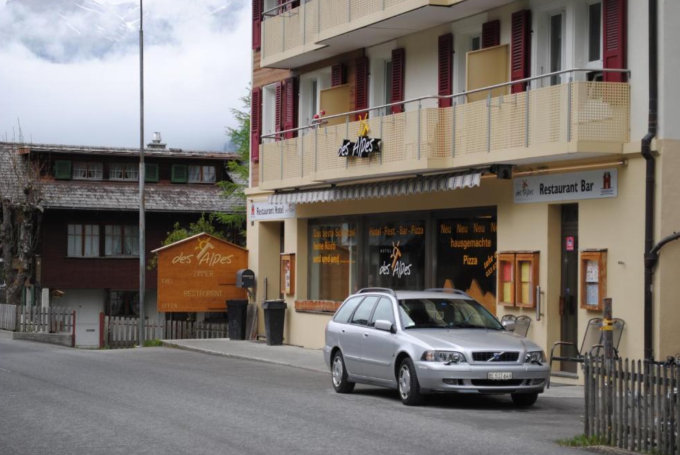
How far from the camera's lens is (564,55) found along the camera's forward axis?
813 inches

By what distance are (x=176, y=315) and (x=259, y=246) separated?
19480 mm

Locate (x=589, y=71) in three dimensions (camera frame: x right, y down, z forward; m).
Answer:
(4.24, -2.64, 19.27)

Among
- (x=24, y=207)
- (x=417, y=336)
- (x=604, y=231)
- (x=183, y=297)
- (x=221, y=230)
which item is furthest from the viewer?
(x=221, y=230)

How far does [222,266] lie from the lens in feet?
108

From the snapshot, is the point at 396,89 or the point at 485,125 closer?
the point at 485,125

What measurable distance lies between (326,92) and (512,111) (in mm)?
9290

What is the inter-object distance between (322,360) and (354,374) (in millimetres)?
7572

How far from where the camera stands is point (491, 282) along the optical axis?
74.8ft

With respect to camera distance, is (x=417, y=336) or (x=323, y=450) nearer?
(x=323, y=450)

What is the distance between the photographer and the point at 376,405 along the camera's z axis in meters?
16.0

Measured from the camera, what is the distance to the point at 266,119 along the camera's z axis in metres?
33.0

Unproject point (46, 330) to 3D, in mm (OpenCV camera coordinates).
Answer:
(-9267, 3263, 35844)

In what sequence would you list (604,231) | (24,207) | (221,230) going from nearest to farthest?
(604,231)
(24,207)
(221,230)

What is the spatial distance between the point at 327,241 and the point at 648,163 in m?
12.5

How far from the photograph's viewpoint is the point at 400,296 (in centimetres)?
1733

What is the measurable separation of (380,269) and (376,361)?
10584mm

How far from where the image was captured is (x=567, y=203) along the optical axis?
20.7 m

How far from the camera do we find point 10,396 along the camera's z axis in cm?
1650

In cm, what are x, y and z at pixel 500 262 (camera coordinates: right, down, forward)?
(313, 69, 2210)

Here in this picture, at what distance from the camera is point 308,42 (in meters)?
28.4

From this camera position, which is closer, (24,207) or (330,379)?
(330,379)

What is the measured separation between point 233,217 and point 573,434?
43324 mm
